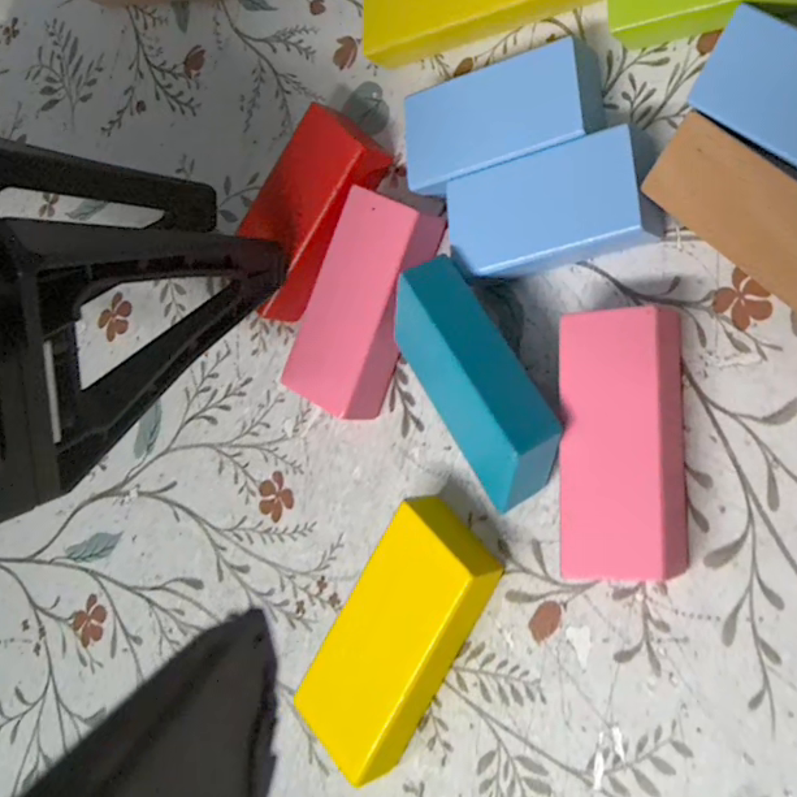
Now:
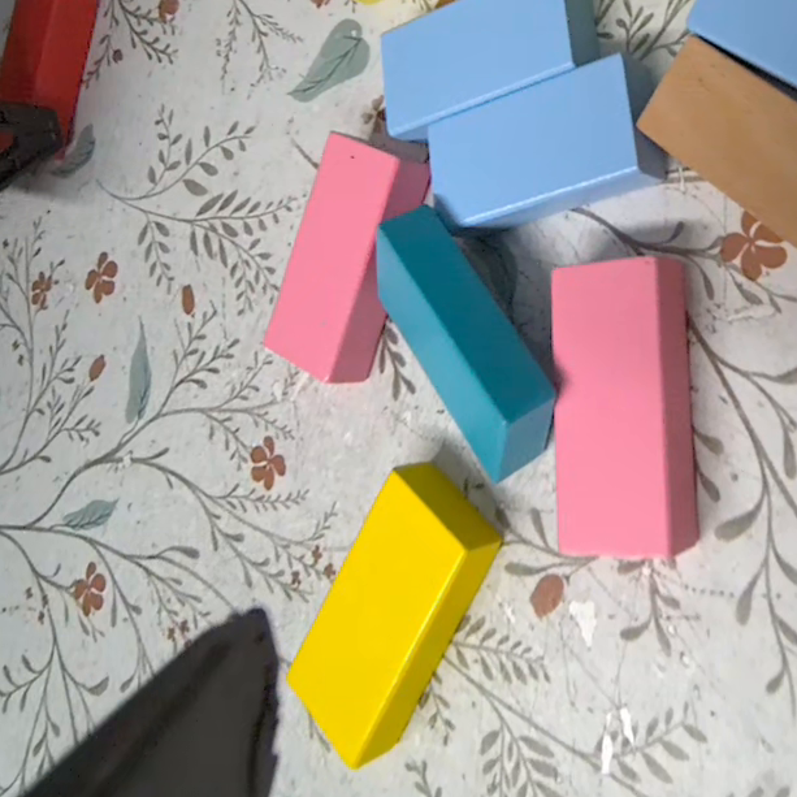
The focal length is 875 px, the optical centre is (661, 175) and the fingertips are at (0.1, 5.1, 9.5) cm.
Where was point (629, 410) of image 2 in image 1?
[629, 446]
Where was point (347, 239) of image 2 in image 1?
[366, 285]
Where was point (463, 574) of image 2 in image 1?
[467, 600]
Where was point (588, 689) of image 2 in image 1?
[582, 709]
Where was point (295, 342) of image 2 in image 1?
[312, 381]
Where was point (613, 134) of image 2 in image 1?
[618, 195]
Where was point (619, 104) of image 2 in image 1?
[625, 169]
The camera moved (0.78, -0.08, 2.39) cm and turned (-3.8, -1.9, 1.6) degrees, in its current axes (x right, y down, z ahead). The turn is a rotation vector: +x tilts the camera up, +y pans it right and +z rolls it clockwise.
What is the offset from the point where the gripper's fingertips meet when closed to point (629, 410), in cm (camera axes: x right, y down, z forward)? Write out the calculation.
Same point in image 1: (629, 446)
Lens distortion: small
Corrected for the turn = (629, 446) rotated by (3.8, 1.9, -1.6) degrees = (665, 384)
Disparity in x = 665 - 629 = 36 px
Pixels from centre = 665 - 661 = 4 px
Depth = (focal length * move right - pixels from centre * move ahead) / disparity = (875 * 0.78 - 4 * 2.39) / 36 = (682.5 - 9.56) / 36 = 672.94 / 36 = 18.7 cm
Right of the camera: about -0.7 cm
Down from the camera: about 4.7 cm
From the fingertips = (right, down, depth) - fingertips = (-0.7, 4.7, 18.7) - (0.1, 5.1, 9.5) = (-0.8, -0.4, 9.2) cm
Between the fingers? no
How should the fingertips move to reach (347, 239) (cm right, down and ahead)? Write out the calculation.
Same point in image 1: (366, 285)
Lens distortion: small
Corrected for the turn = (366, 285) rotated by (3.8, 1.9, -1.6) degrees = (402, 233)
Disparity in x = 402 - 347 = 55 px
Pixels from centre = 402 - 661 = -259 px
Depth = (focal length * move right - pixels from centre * move ahead) / disparity = (875 * 0.78 - (-259) * 2.39) / 55 = (682.5 - (-619.01)) / 55 = 1301.51 / 55 = 23.7 cm
Right of the camera = (x - centre x) * depth / focal length = (347 - 661) * 23.7 / 875 = -8.5 cm
Down from the camera = (y - centre y) * depth / focal length = (239 - 175) * 23.7 / 875 = 1.7 cm
From the fingertips = (right, down, depth) - fingertips = (-8.5, 1.7, 23.7) - (0.1, 5.1, 9.5) = (-8.6, -3.4, 14.2) cm
Between the fingers? no
